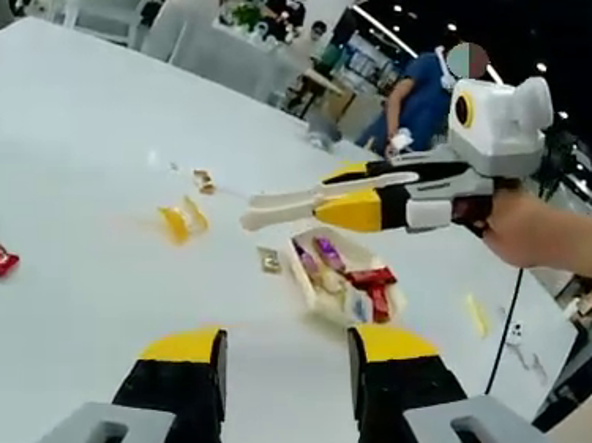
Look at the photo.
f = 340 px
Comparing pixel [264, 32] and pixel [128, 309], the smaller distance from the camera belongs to pixel [128, 309].
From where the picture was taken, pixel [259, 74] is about 132 centimetres away.
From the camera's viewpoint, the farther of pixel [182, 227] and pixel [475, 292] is pixel [475, 292].
